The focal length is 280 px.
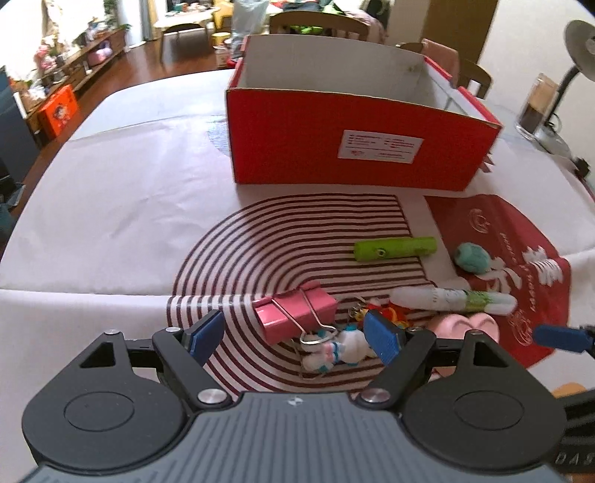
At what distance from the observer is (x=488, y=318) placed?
0.182 m

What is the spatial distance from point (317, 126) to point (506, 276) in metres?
0.234

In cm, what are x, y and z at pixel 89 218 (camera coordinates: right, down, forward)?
(-22.2, -3.1, 24.1)

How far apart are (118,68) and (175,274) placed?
3.746 metres

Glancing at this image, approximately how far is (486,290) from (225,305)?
0.754 ft

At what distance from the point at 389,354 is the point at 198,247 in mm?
182

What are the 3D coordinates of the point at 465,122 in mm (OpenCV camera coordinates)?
(161, -117, 207)

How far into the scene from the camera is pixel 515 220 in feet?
0.913

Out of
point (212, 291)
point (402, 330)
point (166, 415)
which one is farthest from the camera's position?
point (212, 291)

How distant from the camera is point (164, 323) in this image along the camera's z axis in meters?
0.184

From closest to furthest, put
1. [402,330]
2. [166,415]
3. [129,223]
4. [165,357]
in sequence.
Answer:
[166,415]
[165,357]
[402,330]
[129,223]

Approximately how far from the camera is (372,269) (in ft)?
0.755

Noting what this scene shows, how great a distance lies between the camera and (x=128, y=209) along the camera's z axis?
0.250 metres

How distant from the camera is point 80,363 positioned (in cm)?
6.4

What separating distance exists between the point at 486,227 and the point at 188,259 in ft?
1.045

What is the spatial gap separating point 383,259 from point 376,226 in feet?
0.124

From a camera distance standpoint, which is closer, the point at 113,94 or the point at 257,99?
the point at 257,99

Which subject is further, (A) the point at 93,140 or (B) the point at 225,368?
(A) the point at 93,140

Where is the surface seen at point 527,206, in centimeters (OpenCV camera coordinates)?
(34.9, -6.1, 30.2)

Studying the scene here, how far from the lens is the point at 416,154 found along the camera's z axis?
24.6 centimetres

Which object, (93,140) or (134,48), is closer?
(93,140)

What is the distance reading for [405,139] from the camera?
0.754 feet

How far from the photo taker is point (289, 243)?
0.240 m
